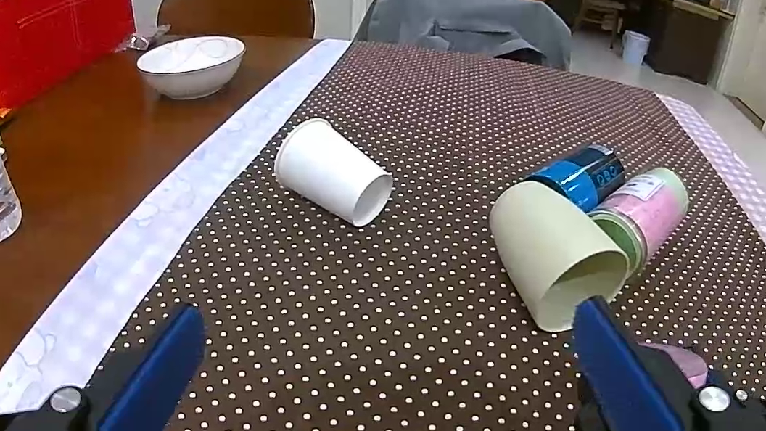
Which way, rightward or leftward in the camera's view, must the blue cup at (580, 175) be slid to knock into the white paper cup at (334, 171)?
Leftward.

Suppose someone pokes the pink-labelled cup at (649, 211) so it slides left in the picture; does it go away from the centre or toward the centre of the frame?
Toward the centre.

For a person facing the camera, which one is on their left, the pale green cup at (558, 247) or the white paper cup at (334, 171)?
The pale green cup.

